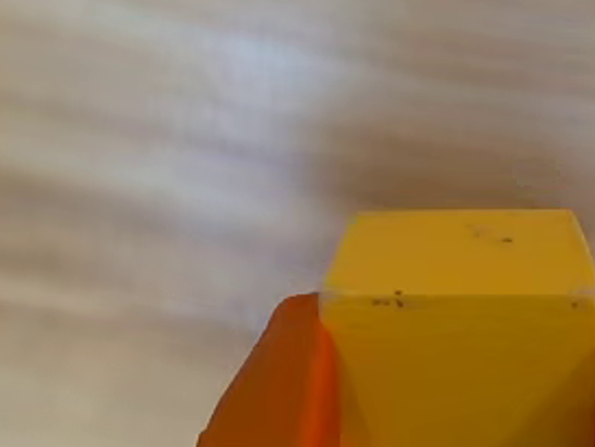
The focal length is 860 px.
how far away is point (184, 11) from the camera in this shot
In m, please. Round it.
0.17 meters
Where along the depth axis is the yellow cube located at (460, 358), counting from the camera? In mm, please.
124 millimeters
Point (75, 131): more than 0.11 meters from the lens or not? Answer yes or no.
Yes
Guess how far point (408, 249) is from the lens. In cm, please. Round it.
14 centimeters
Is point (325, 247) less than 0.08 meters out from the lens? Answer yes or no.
No
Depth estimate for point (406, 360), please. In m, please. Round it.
0.13 meters
